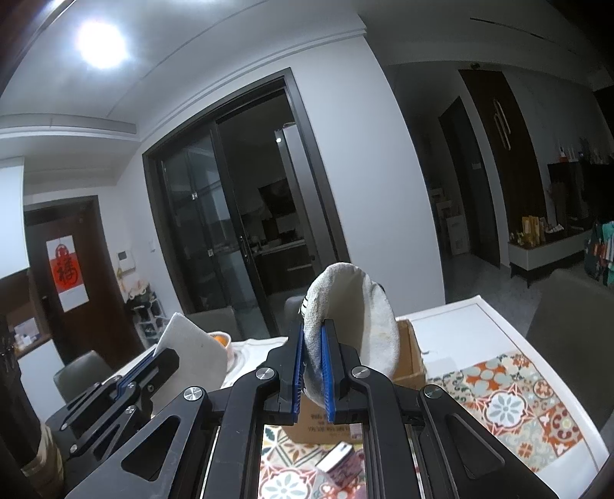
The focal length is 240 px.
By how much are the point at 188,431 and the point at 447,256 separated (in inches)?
144.91

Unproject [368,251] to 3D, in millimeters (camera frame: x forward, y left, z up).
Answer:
(1456, -363, 82)

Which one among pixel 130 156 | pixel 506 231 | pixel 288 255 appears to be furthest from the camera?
pixel 288 255

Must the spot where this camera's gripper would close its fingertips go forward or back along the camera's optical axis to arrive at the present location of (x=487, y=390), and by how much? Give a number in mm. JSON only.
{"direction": "forward", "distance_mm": 162}

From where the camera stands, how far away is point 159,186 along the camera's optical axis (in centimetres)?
178.3

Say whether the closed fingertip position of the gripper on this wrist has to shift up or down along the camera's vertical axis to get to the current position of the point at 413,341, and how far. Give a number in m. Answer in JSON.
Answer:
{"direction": "down", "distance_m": 0.080}

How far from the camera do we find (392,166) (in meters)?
1.291

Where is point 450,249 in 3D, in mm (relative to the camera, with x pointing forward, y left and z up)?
(3091, -2088, 231)

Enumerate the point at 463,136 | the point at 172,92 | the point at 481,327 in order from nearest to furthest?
the point at 481,327
the point at 172,92
the point at 463,136

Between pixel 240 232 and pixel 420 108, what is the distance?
306.4cm

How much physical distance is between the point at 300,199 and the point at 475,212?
8.181 ft

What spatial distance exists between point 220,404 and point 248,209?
401.1 cm

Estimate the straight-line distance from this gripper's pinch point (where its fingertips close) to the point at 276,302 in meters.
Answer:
3.210

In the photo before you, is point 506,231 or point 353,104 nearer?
point 353,104

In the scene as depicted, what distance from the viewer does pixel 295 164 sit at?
63.55 inches

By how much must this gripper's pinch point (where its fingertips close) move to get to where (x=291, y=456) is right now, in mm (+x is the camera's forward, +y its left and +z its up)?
(174, 33, -289)

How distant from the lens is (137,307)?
70.03 inches

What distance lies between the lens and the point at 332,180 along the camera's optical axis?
139.6 centimetres

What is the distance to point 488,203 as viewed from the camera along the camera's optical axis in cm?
213.4

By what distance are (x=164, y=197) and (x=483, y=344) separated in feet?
7.767

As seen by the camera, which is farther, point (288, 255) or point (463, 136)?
point (288, 255)

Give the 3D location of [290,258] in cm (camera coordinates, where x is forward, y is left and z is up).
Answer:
(360.8, 30.3, 9.5)

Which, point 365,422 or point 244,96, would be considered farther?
point 244,96

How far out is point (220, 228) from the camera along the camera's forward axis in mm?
1777

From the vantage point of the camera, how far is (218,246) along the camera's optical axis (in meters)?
1.823

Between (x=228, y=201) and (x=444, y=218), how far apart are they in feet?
9.766

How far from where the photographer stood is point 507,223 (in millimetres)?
1773
